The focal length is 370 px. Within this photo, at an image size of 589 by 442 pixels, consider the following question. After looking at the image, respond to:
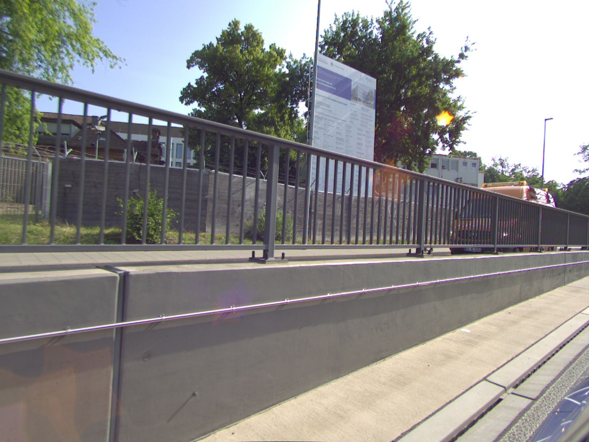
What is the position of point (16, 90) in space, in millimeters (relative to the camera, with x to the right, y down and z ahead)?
(-1551, -697, 1976)

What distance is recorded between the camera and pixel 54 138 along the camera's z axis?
32795 mm

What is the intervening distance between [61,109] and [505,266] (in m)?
6.36

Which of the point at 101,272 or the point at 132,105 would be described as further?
the point at 101,272

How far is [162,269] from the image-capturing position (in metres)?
7.02

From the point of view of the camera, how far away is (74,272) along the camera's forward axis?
6111 millimetres

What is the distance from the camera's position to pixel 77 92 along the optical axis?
2007mm

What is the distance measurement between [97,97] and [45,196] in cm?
1080

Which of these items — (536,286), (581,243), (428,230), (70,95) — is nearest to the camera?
(70,95)

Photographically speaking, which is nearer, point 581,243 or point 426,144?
point 581,243

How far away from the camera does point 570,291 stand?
7.73 m

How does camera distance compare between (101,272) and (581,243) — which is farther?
(581,243)

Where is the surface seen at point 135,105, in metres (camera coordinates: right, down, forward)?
(-0.99, -0.68, 2.22)

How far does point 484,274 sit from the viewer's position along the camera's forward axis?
18.1 ft

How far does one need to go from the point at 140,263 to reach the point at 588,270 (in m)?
11.3

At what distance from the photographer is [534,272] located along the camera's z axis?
699 centimetres

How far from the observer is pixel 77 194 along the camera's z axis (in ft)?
36.1

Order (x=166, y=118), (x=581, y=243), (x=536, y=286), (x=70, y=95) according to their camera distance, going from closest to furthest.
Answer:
1. (x=70, y=95)
2. (x=166, y=118)
3. (x=536, y=286)
4. (x=581, y=243)

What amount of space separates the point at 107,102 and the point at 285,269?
5.94m

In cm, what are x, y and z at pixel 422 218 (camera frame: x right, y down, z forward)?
(160, -3, 467)

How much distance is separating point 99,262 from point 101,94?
5.66 meters

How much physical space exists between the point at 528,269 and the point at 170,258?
7047 millimetres

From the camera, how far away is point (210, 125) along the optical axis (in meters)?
2.59
